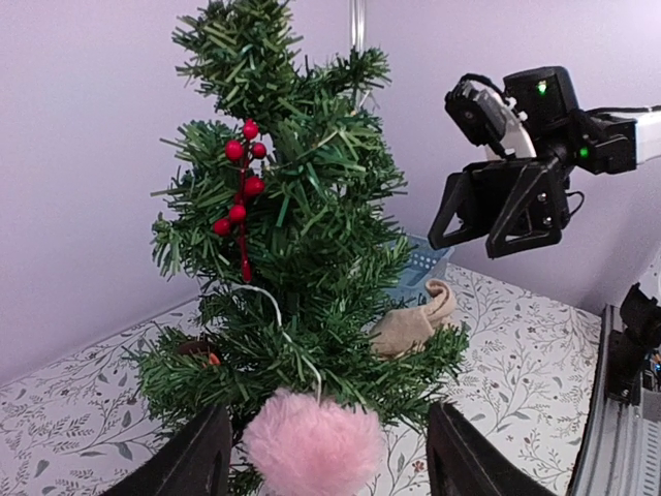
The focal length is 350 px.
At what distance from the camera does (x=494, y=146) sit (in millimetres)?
267

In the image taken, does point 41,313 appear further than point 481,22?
No

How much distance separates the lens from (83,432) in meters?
0.356

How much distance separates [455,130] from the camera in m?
0.771

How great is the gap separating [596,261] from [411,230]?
49.3 centimetres

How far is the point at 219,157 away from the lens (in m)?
0.155

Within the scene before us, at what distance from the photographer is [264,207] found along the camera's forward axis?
0.163 m

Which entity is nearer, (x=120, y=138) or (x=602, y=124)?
(x=602, y=124)

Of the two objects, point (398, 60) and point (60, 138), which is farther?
point (398, 60)

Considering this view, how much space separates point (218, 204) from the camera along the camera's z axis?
0.162 m

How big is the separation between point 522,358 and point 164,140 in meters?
0.727

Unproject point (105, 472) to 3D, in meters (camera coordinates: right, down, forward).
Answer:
(-0.273, 0.282, 0.310)

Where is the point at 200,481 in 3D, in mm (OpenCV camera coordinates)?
(-32, 59, 71)

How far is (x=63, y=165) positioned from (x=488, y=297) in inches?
32.54

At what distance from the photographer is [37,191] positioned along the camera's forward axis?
0.416m

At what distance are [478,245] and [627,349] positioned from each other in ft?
1.442

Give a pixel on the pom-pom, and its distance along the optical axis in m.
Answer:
(313, 444), 0.126 m

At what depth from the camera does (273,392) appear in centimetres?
14.7
